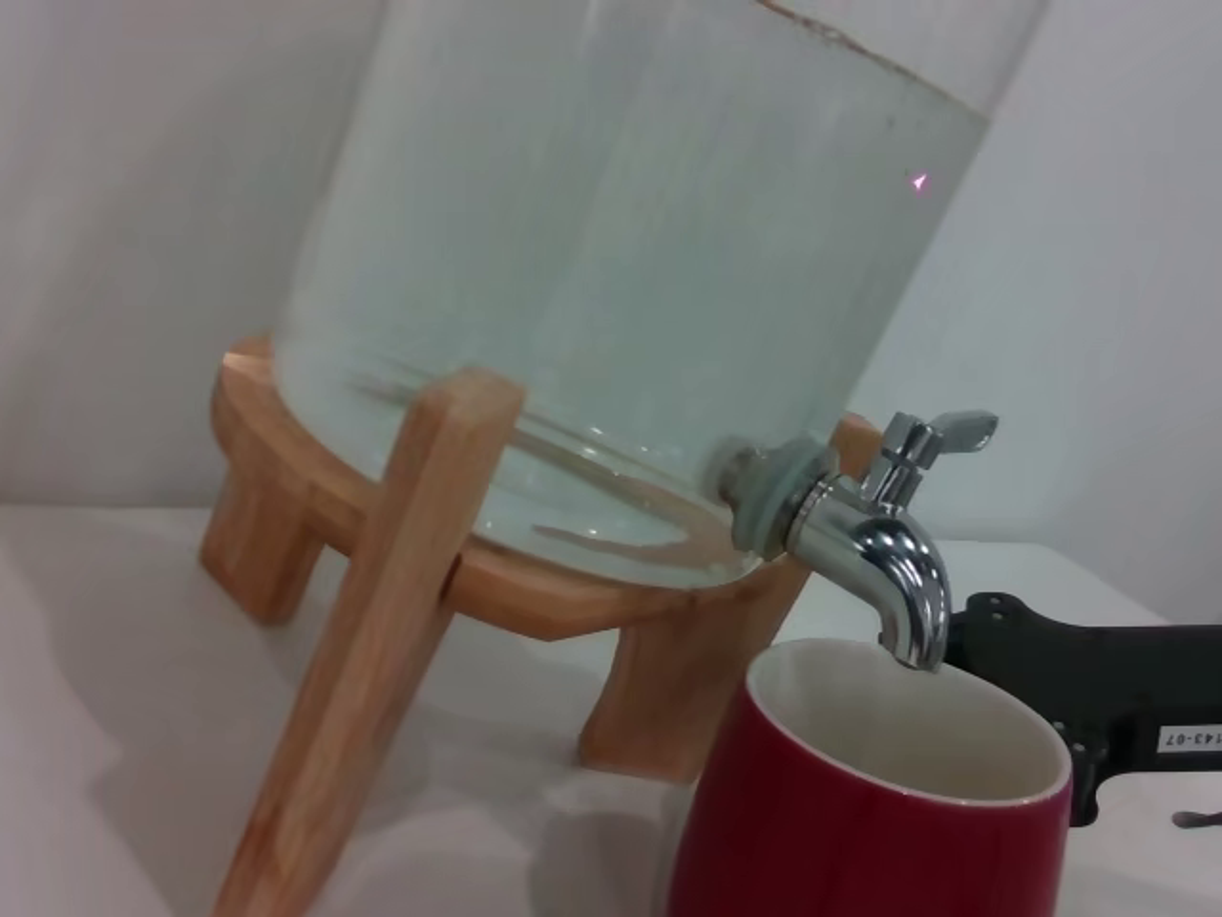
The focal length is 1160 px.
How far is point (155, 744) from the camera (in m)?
0.309
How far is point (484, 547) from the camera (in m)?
0.249
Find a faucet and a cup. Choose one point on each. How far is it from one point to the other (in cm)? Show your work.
Faucet: pixel (850, 530), depth ≈ 26.6 cm
Cup: pixel (919, 812), depth ≈ 22.1 cm
Difference in the image plane ≈ 5.1 cm
Depth difference = 26.6 - 22.1 = 4.5 cm
Straight-line distance = √(difference in the image plane² + depth difference²) = √(5.1² + 4.5²) = 6.8 cm
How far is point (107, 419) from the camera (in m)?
0.395
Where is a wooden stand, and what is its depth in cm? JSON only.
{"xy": [291, 501], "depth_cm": 25.0}
